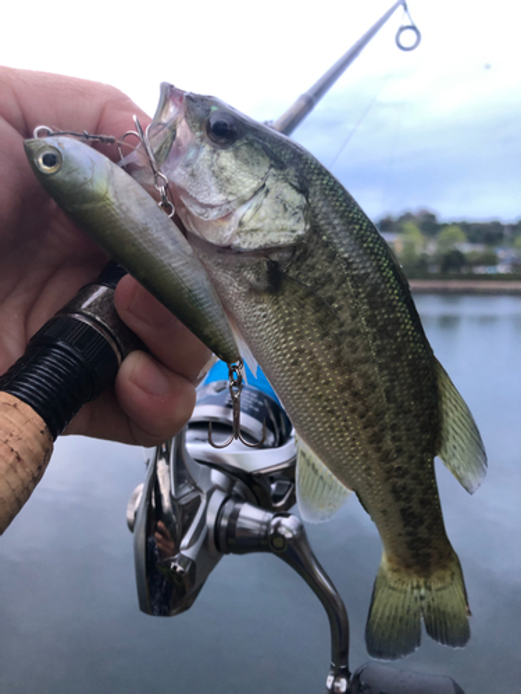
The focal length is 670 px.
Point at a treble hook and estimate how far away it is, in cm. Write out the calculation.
Location: (153, 165)
Opposite edges: (134, 117), (172, 215)
Size in pixels = sqrt((172 - 134)^2 + (215 - 117)^2) = 105 px
Real size: about 2.7 cm
Distance = focal length * real size / size in pixels = 670 * 2.7 / 105 = 17.2 cm
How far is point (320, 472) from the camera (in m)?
0.206
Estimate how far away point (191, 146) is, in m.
0.182
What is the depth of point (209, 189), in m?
0.182
